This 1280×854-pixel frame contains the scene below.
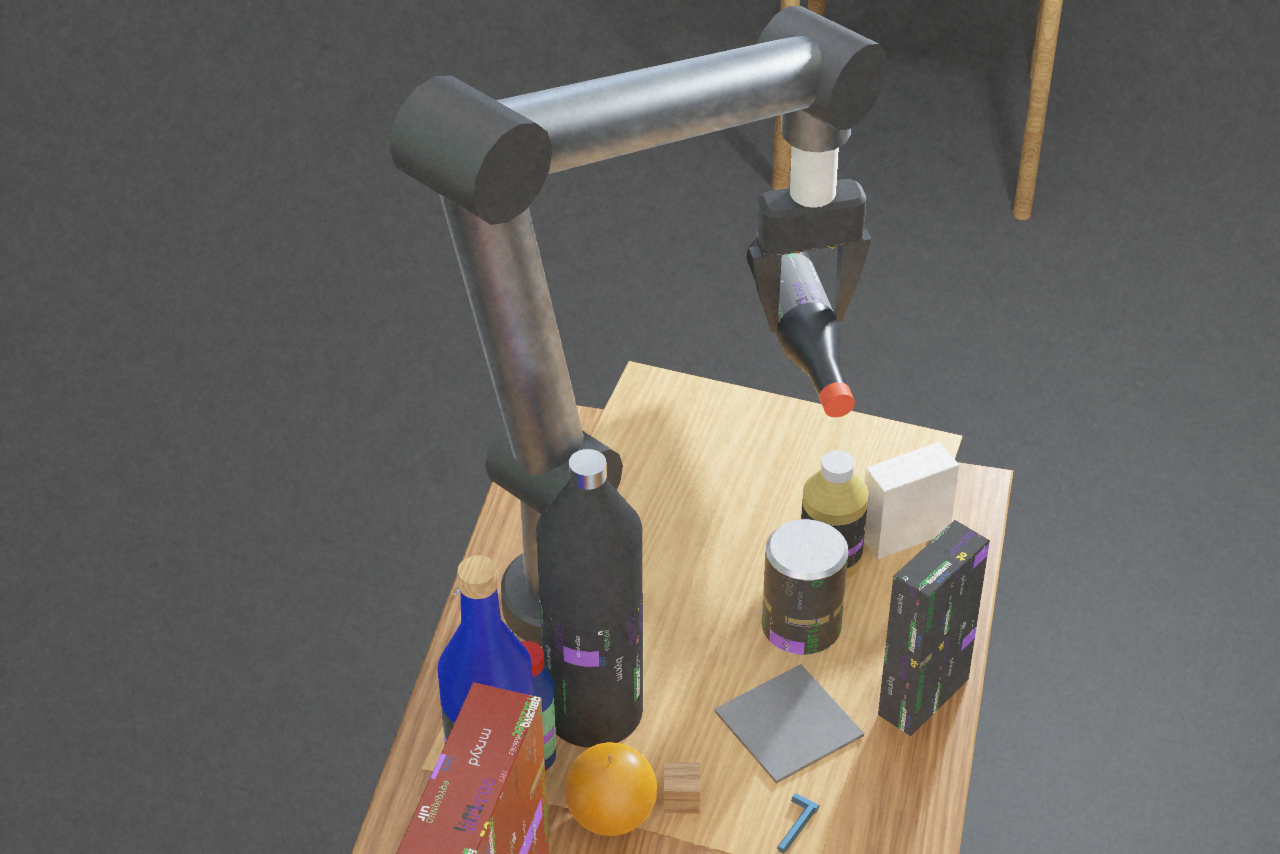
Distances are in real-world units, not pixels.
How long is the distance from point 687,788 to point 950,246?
1.705 meters

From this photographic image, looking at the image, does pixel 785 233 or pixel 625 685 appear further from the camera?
pixel 785 233

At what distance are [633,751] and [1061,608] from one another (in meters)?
1.157

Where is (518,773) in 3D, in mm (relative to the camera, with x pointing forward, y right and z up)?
(1660, -90, -256)

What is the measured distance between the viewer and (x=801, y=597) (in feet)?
6.575

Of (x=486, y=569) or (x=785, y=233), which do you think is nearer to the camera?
(x=486, y=569)

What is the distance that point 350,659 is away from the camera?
2858 millimetres

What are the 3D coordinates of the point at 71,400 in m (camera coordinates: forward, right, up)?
(3.209, -0.812, 0.038)

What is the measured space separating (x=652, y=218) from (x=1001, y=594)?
2.984 feet

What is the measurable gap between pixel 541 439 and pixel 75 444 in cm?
143.3

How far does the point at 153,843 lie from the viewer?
2654mm

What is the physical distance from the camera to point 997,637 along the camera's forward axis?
288.3 centimetres

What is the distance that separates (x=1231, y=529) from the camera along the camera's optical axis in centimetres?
302.0

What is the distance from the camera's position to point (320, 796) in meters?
2.703

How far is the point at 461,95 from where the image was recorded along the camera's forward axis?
1654 millimetres

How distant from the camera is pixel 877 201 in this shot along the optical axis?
353.7 cm

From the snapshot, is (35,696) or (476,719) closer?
(476,719)

